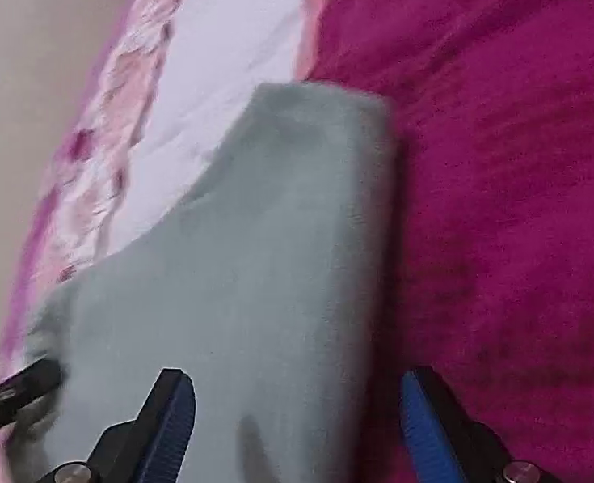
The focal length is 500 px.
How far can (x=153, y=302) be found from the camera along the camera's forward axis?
0.678 feet

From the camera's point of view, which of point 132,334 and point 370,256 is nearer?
point 370,256

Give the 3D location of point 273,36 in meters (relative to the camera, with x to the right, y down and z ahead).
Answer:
(-0.011, -0.094, 0.215)

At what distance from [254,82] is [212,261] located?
8.6 centimetres

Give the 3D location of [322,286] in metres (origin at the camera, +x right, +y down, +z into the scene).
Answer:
(0.006, 0.011, 0.124)

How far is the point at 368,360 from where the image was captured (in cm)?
11.7

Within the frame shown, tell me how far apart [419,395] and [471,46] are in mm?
87

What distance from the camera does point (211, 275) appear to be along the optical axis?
173 mm

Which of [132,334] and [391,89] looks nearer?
[391,89]

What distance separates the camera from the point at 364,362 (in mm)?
117

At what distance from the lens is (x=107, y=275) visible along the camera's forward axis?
0.257 metres

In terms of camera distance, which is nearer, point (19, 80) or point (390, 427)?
point (390, 427)

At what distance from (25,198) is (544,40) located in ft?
5.662

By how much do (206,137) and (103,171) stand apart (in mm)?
212

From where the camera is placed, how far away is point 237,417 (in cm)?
13.6

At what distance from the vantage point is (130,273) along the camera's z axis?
0.769 feet

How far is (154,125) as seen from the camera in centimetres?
32.3

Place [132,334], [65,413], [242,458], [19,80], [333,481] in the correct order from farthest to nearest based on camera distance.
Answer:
1. [19,80]
2. [65,413]
3. [132,334]
4. [242,458]
5. [333,481]

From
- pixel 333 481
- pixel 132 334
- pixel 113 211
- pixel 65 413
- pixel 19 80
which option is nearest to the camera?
pixel 333 481

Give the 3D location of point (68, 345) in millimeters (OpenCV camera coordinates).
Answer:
(-145, 66, 288)

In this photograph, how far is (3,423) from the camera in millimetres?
266

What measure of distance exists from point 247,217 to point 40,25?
1961mm

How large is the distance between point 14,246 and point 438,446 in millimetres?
1693
